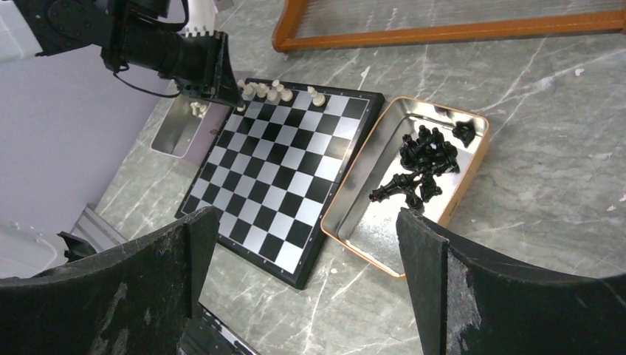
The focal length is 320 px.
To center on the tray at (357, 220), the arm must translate right.
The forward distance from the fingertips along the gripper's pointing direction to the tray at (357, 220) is 5.4 inches.
